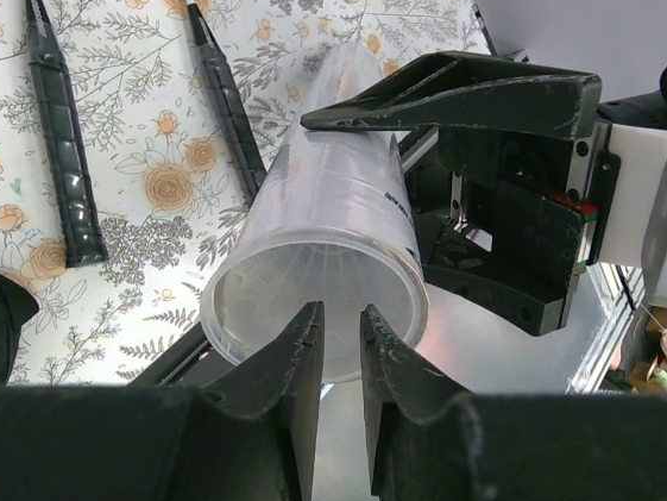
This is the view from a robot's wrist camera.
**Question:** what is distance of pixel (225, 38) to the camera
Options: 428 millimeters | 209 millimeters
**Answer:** 428 millimeters

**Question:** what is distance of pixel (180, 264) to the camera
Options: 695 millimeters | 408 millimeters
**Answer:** 408 millimeters

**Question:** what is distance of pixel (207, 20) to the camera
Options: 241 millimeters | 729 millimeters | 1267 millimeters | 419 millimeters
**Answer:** 419 millimeters

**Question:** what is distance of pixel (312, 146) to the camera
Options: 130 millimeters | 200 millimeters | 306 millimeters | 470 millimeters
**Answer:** 200 millimeters

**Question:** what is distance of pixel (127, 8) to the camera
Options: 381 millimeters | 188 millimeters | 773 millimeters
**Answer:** 381 millimeters

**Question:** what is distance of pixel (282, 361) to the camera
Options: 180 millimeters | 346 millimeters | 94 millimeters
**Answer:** 94 millimeters

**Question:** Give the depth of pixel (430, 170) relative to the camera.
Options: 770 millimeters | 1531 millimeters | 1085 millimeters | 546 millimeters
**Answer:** 546 millimeters

